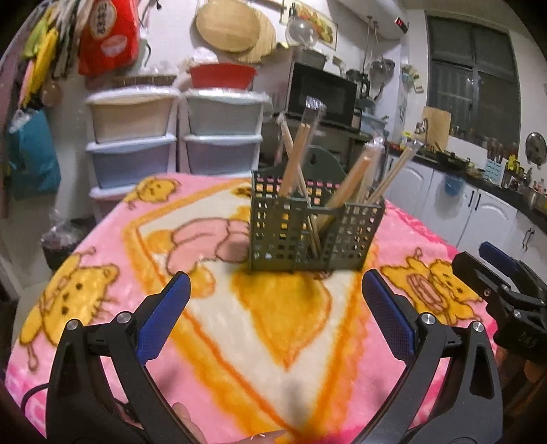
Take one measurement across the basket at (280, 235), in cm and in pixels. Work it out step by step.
Actual size ≈ 17.5 cm
Opposite edges: (316, 270), (318, 147)
Size in pixels = √((318 - 316)² + (270 - 147)²) = 123 px
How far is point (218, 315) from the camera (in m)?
0.20
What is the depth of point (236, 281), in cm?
25.2
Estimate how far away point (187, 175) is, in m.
0.63
